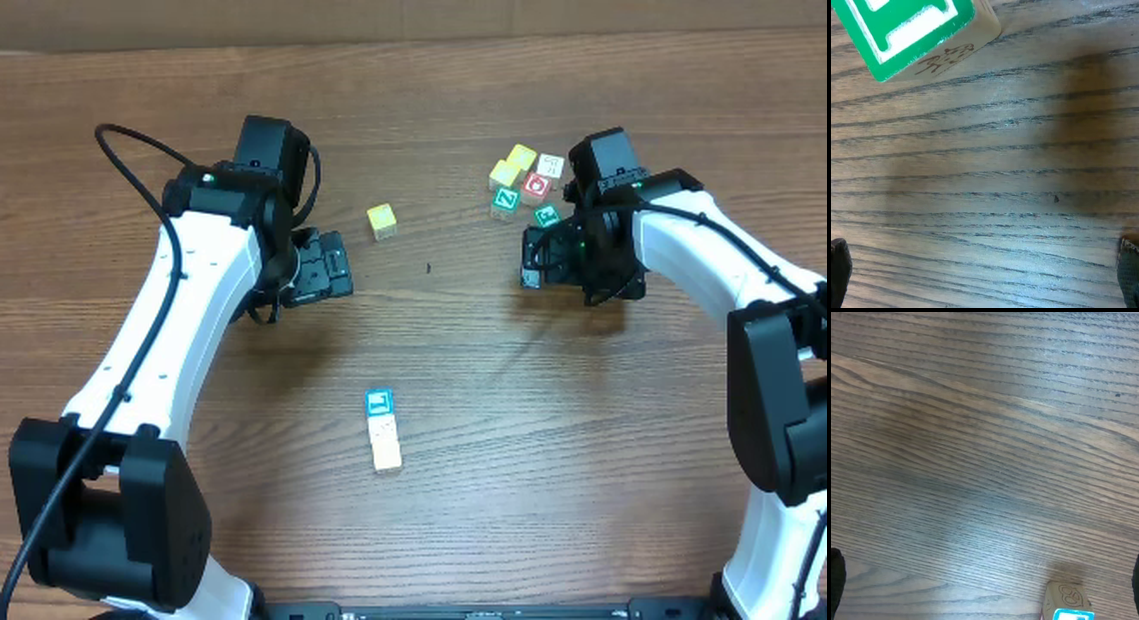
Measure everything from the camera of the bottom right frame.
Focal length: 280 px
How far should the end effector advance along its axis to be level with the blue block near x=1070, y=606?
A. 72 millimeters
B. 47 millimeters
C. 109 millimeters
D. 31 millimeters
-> A. 72 millimeters
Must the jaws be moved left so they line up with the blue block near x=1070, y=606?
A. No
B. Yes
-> A. No
